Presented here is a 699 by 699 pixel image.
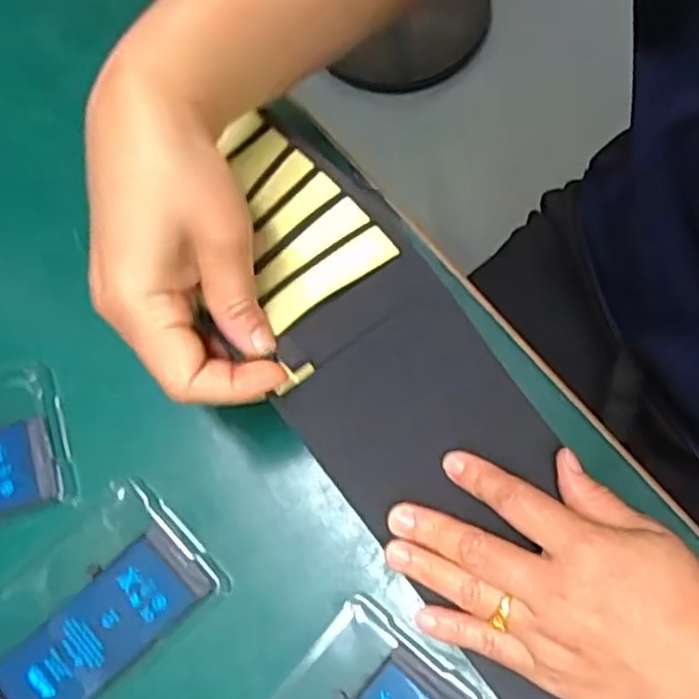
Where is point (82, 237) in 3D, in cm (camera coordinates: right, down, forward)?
(-14.2, -5.8, 43.1)

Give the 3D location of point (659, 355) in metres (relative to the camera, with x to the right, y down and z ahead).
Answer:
(0.178, 0.003, 0.387)

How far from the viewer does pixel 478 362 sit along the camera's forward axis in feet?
1.12

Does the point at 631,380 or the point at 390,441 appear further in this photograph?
the point at 631,380

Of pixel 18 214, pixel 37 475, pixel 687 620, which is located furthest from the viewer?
pixel 18 214

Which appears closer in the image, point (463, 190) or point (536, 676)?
point (536, 676)

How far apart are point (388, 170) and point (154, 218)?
840 millimetres

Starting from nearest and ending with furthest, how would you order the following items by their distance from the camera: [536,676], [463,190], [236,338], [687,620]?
[687,620] → [536,676] → [236,338] → [463,190]

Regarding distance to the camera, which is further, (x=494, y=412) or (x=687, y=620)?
(x=494, y=412)

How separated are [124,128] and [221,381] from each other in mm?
104

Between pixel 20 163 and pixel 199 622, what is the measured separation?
28.0 centimetres

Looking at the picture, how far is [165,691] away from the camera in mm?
330

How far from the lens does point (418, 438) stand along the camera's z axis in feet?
1.11

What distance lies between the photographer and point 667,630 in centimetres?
25.9

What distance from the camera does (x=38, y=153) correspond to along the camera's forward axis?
454 mm

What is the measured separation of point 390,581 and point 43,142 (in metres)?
0.32

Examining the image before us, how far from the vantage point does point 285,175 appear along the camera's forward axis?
0.39m

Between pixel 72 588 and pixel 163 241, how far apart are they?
17.7 cm

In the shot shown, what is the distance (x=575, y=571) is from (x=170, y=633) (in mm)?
191

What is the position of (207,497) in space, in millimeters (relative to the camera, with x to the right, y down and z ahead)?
(-69, 75, 363)

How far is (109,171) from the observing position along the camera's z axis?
12.16 inches

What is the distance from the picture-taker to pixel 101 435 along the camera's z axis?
1.260 feet

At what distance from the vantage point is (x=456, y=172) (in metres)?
1.13
